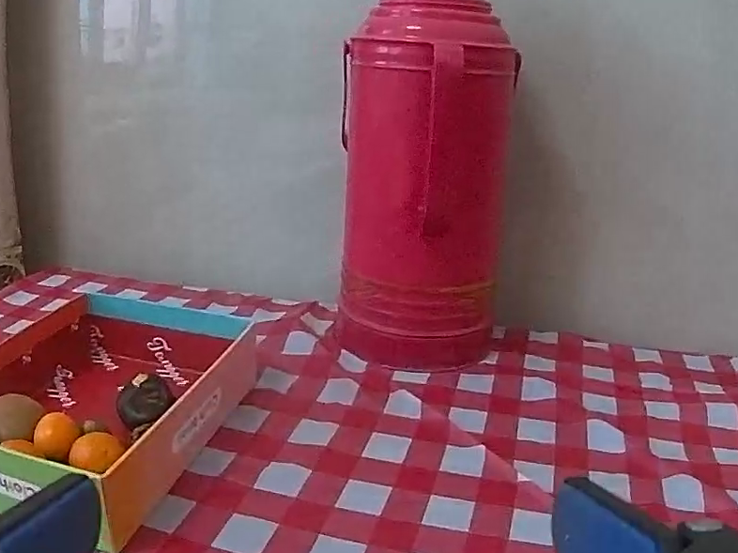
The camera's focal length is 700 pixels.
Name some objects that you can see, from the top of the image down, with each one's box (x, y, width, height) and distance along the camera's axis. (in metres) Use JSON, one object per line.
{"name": "orange tangerine", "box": [33, 411, 49, 52], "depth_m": 0.418}
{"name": "orange tangerine", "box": [68, 431, 57, 43], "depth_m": 0.410}

